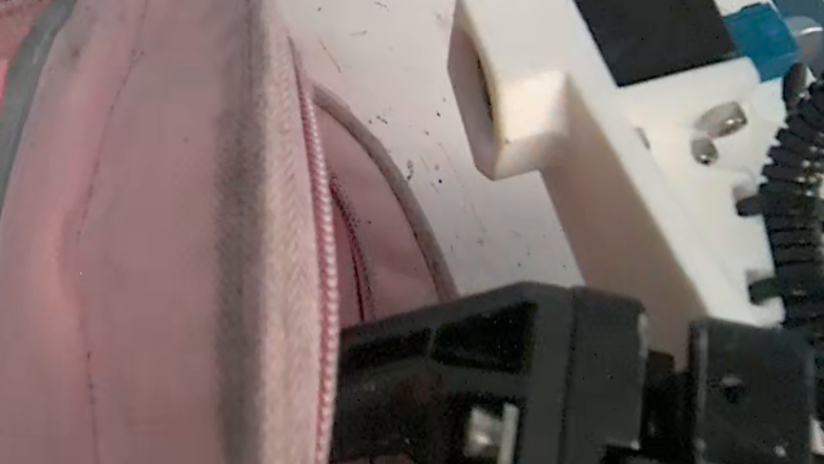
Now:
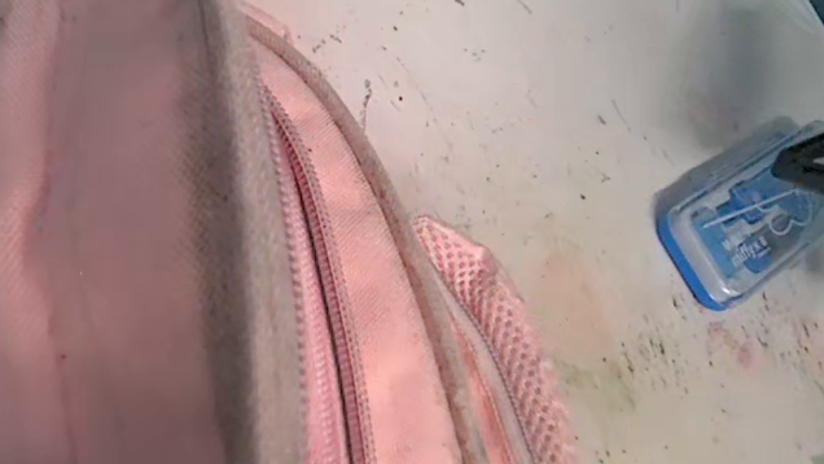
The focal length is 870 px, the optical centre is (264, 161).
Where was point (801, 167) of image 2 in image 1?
hidden
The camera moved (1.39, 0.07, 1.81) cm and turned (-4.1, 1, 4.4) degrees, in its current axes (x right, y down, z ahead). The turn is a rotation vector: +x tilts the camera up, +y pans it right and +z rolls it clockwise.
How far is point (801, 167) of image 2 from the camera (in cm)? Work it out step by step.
Match in image 1: hidden, so can't triangulate
Depth ≈ 37.7 cm
